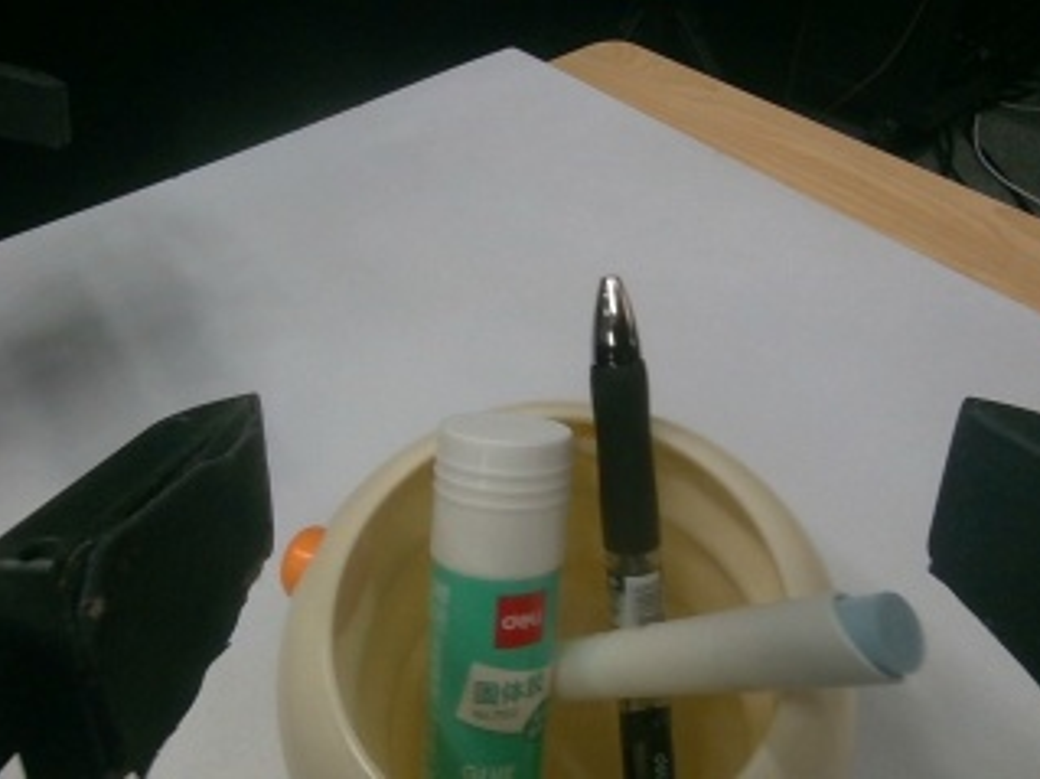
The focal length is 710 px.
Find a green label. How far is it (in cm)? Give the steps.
Pixel: (490, 646)
Opposite edges: (433, 671), (550, 674)
Apparent size = √((550 - 433)² + (674 - 671)²) = 117 px
Actual size ≈ 2.0 cm
Distance from the camera = focal length × actual size / apparent size = 710 × 2.0 / 117 = 12.1 cm
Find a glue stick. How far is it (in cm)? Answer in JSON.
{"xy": [500, 477], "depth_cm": 11.6}
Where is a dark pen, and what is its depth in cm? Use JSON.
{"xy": [617, 369], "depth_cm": 10.3}
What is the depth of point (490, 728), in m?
0.12
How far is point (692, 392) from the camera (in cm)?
27.9
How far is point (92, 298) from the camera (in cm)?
34.9
